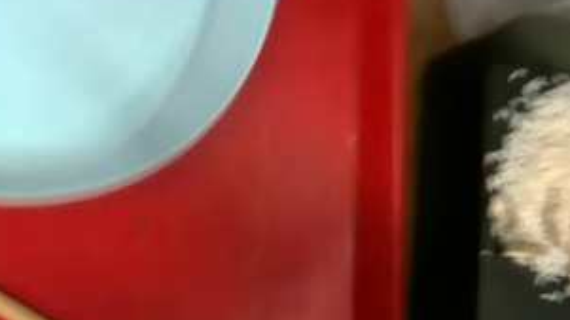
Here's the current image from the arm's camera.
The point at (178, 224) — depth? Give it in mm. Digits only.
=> 223
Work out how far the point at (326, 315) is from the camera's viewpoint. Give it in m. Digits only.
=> 0.263
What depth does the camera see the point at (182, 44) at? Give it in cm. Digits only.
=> 22.3
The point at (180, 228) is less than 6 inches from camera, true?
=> no
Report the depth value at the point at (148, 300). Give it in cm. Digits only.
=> 21.5
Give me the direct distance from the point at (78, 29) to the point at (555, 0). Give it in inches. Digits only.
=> 7.7
